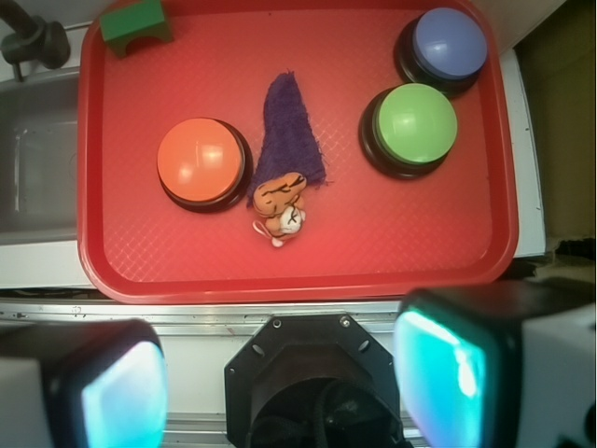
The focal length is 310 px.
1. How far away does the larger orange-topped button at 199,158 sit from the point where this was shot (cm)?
25.8 centimeters.
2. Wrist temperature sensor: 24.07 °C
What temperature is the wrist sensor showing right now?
24.07 °C
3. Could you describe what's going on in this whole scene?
A red tray holds three round push buttons with colourful tops, a purple piece of cloth, a small striped animal figure and a green block. A grey sink-like basin with a tap sits to the left, and the robot's gripper, with glowing bluish fingertips, reaches in from the bottom of the view.
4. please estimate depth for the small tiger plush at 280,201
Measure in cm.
25.2 centimeters.
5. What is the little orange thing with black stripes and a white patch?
A small tiger figurine
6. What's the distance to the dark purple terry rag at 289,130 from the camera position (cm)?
28.0 centimeters.
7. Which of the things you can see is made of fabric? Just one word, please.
Cloth
